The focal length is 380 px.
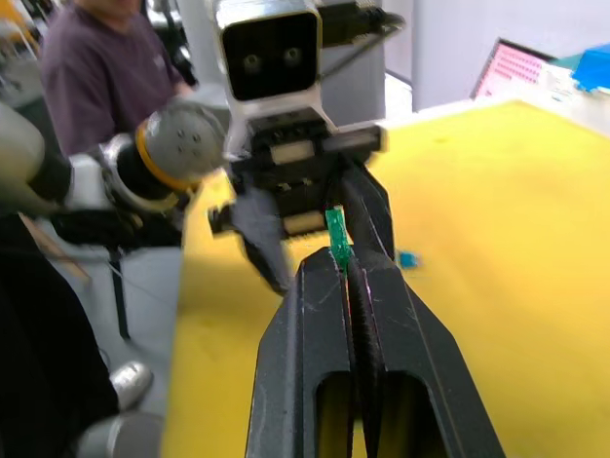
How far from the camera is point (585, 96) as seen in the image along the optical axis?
19.17 inches

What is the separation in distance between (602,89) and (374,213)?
483mm

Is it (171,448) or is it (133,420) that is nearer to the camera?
(171,448)

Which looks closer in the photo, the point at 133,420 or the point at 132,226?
the point at 132,226

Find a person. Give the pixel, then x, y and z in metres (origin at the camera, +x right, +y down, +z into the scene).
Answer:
(94, 65), at (-0.481, -0.372, 0.862)

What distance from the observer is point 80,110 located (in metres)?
0.84

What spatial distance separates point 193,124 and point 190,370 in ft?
0.59

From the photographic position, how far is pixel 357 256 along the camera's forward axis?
85 millimetres

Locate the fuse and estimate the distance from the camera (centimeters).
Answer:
(336,246), 8.9 centimeters

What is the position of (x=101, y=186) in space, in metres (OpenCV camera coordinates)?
(-0.173, -0.036, 0.323)

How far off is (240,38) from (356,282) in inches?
4.64

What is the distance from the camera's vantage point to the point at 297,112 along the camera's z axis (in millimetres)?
186

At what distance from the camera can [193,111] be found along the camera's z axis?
0.861 ft

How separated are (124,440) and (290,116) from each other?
1.235 feet

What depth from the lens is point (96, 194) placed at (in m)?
0.32

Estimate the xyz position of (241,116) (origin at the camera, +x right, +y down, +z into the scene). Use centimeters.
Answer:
(-3.1, -5.5, 18.6)

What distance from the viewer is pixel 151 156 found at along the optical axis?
0.934 feet

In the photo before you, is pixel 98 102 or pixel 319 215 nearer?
pixel 319 215

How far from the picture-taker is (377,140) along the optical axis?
0.17 metres
